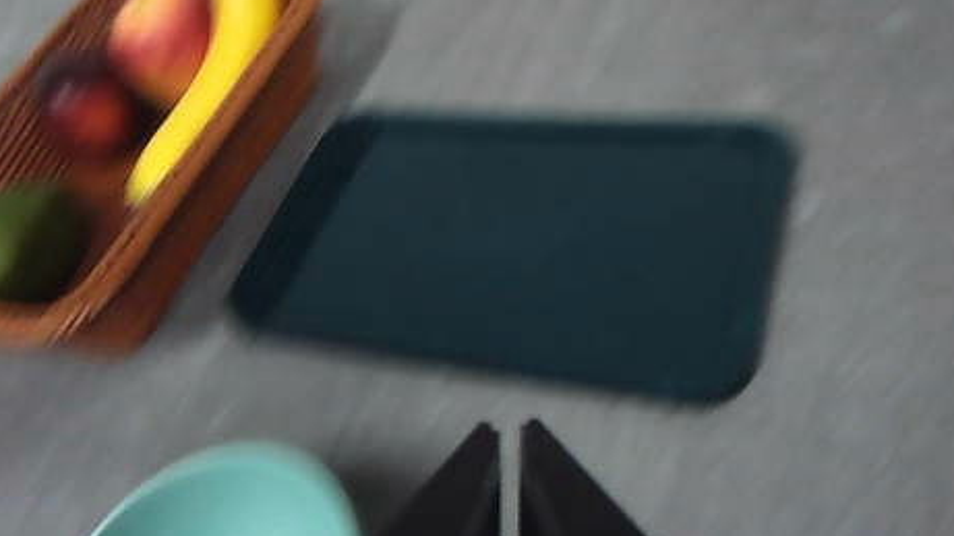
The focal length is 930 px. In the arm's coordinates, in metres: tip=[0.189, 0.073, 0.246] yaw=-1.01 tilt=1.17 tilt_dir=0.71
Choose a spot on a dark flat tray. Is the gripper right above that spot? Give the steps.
Dark flat tray: pixel (530, 247)
Spot straight below the gripper: below the picture
Offset right in the picture ~ -0.062 m
Offset up in the picture ~ 0.251 m
Picture right, in the arm's axes = (cos(yaw), sin(yaw)) = (cos(-1.01), sin(-1.01)) = (0.532, -0.847)
Picture up, in the arm's axes = (-sin(yaw), cos(yaw)) = (0.847, 0.532)
Move = offset right * picture right + offset up * picture up = -0.062 * (0.532, -0.847) + 0.251 * (0.847, 0.532) = (0.180, 0.186) m
New position = tip + move = (0.189, 0.073) + (0.180, 0.186) = (0.369, 0.259) m
Length of the move = sqrt(0.180**2 + 0.186**2) = 0.259 m
Lined up (within 0.02 m)? 0.259 >= 0.02, so no
